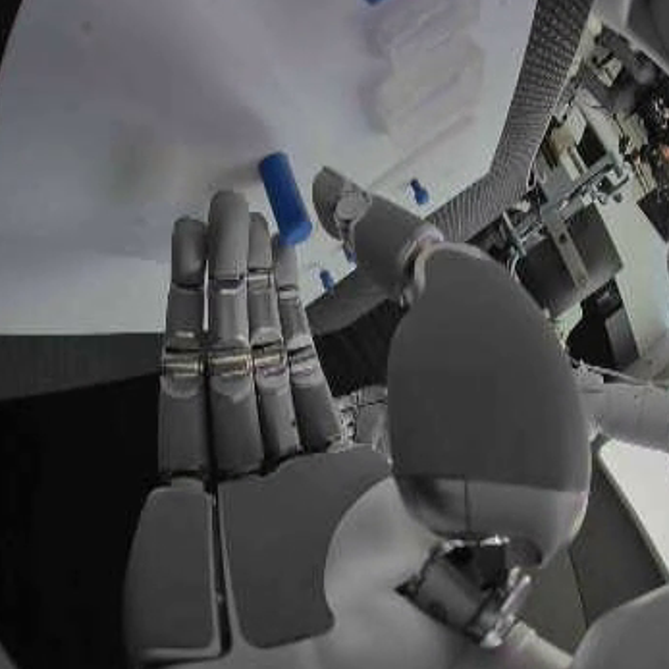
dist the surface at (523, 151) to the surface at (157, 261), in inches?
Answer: My estimate is 18.5 in.
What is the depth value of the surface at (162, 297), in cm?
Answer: Estimated at 18.4 cm.
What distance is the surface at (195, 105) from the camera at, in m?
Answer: The camera is 0.080 m from the surface at (195, 105).
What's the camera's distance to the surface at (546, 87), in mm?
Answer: 163 mm or so.
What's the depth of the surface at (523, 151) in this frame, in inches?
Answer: Estimated at 11.4 in.
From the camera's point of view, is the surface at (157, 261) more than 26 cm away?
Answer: no
